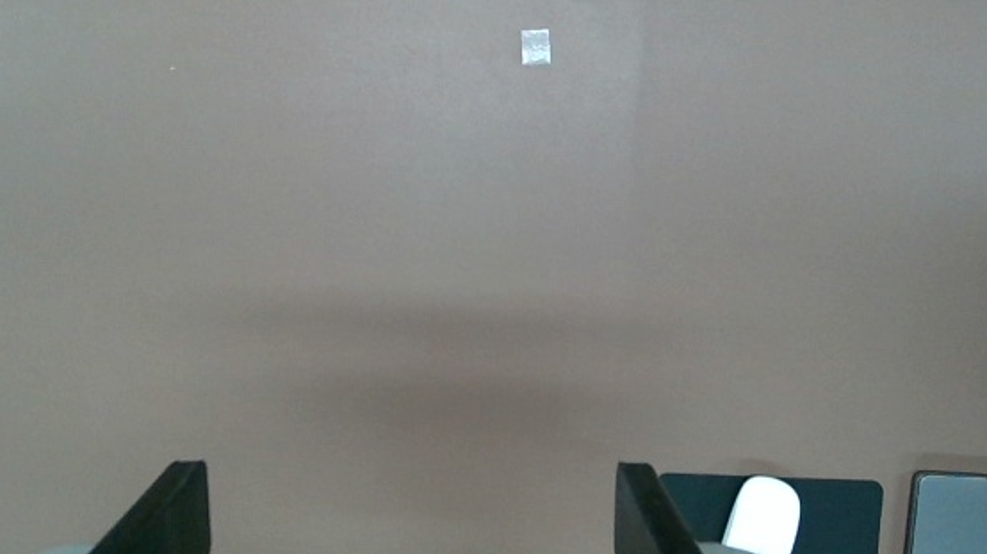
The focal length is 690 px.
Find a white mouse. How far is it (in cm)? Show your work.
Position in the image: (761, 512)
Endpoints: (753, 553), (780, 480)
Apparent size = √((780 - 753)² + (553 - 480)²) = 78 px
True size ≈ 7.0 cm
Distance = focal length × true size / apparent size = 690 × 7.0 / 78 = 61.9 cm
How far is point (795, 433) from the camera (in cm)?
62.5
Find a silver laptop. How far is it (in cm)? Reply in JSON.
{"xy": [964, 551], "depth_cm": 62.4}
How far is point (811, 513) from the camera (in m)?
0.630
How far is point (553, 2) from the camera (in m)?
0.593
